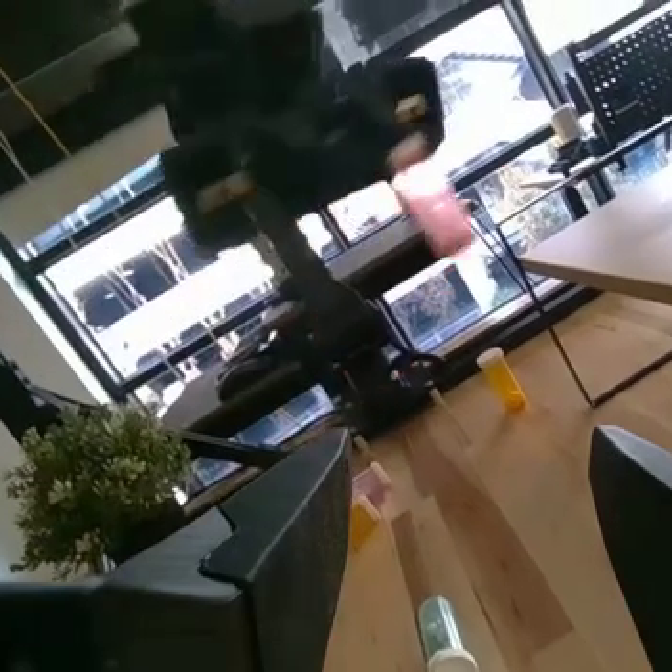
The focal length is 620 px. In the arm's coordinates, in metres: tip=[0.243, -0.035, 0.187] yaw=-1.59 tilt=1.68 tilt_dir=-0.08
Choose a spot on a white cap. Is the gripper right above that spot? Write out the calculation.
White cap: at (454, 663)
Going straight down, the gripper lands: below the picture
Offset right in the picture ≈ -0.091 m
Offset up in the picture ≈ 0.179 m
Picture right, in the arm's axes = (cos(yaw), sin(yaw)) = (cos(-1.59), sin(-1.59)) = (-0.019, -1.000)
Picture up, in the arm's axes = (-sin(yaw), cos(yaw)) = (1.000, -0.019)
Move = offset right · picture right + offset up · picture up = -0.091 · (-0.019, -1.000) + 0.179 · (1.000, -0.019) = (0.181, 0.088) m
Target = tip + move = (0.243, -0.035) + (0.181, 0.088) = (0.424, 0.053) m
Distance to move = √(0.181² + 0.088²) = 0.201 m
Lined up (within 0.02 m)? 0.201 ≥ 0.02, so no
